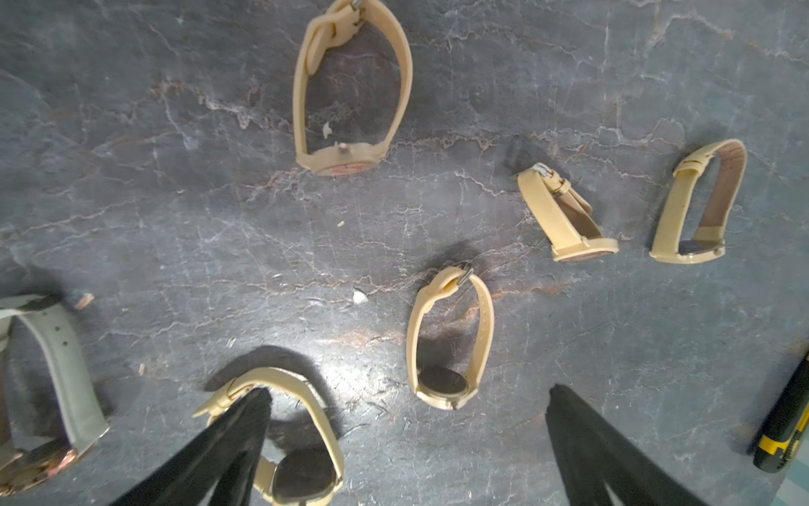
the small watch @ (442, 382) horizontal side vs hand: Right
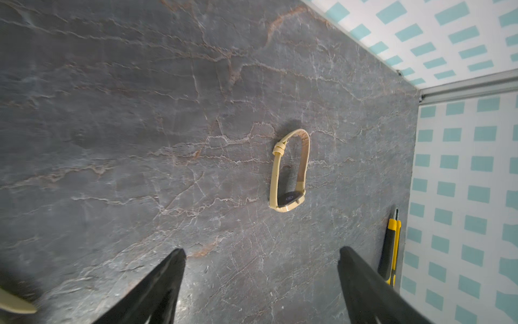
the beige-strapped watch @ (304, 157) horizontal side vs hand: Right
